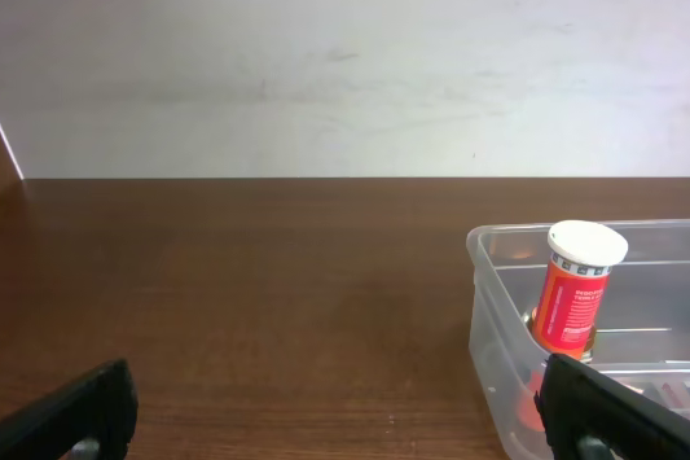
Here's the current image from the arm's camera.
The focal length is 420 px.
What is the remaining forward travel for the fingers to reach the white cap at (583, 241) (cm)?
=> That'd be 11.0 centimeters.
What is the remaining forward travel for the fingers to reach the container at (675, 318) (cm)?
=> That'd be 19.7 centimeters.
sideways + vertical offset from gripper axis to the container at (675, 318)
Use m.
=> The sideways and vertical offset from the gripper's axis to the container at (675, 318) is 0.265 meters to the right and 0.136 meters down.
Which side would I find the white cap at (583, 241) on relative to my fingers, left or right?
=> Right, no doubt.
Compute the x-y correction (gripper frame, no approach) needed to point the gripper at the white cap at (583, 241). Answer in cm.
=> Move 11.7 centimeters to the right and 2.2 centimeters down.
